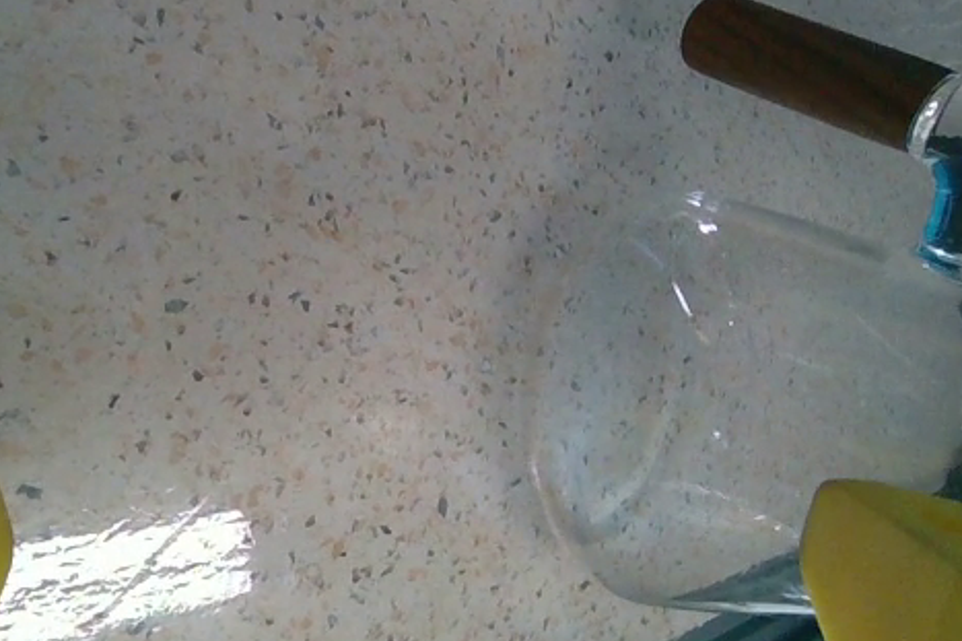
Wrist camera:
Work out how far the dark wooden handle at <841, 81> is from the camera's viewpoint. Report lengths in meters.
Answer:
Roughly 0.184 meters.
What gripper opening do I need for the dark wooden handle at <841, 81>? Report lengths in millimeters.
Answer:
It measures about 20 millimeters.
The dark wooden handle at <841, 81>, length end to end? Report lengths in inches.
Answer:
Best guess, 2.4 inches.
